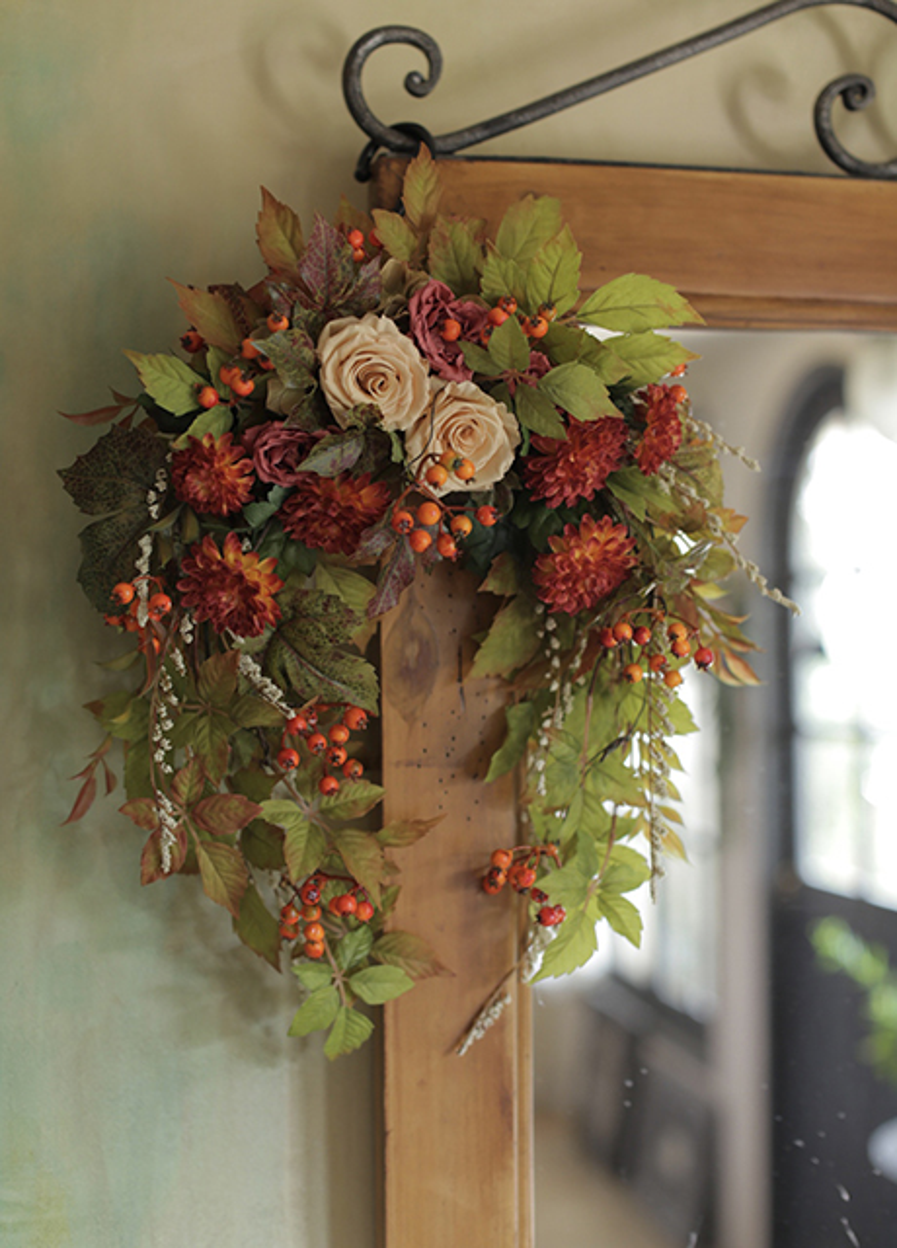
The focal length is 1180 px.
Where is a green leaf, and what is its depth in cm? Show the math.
Pixel: (636, 305)
Endpoints: (584, 305), (701, 316)
Size in pixels = √((701 - 584)² + (316 - 305)²) = 118 px
Real size ≈ 6.2 cm
Distance = focal length · real size / size in pixels = 1180 · 6.2 / 118 = 62.0 cm
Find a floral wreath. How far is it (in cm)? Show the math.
Pixel: (350, 515)
Endpoints: (334, 1053), (428, 156)
Size in pixels = √((428 - 334)² + (1053 - 156)²) = 902 px
Real size ≈ 48.4 cm
Distance = focal length · real size / size in pixels = 1180 · 48.4 / 902 = 63.3 cm
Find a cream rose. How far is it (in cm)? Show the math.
Pixel: (373, 369)
Endpoints: (324, 328), (422, 410)
Size in pixels = √((422 - 324)² + (410 - 328)²) = 128 px
Real size ≈ 6.5 cm
Distance = focal length · real size / size in pixels = 1180 · 6.5 / 128 = 59.9 cm
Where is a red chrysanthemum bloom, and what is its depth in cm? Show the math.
Pixel: (334, 509)
Endpoints: (281, 521), (390, 496)
Size in pixels = √((390 - 281)² + (521 - 496)²) = 112 px
Real size ≈ 5.9 cm
Distance = focal length · real size / size in pixels = 1180 · 5.9 / 112 = 62.2 cm
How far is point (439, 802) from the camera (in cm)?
70.0
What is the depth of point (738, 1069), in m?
0.761
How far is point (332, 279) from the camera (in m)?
0.610
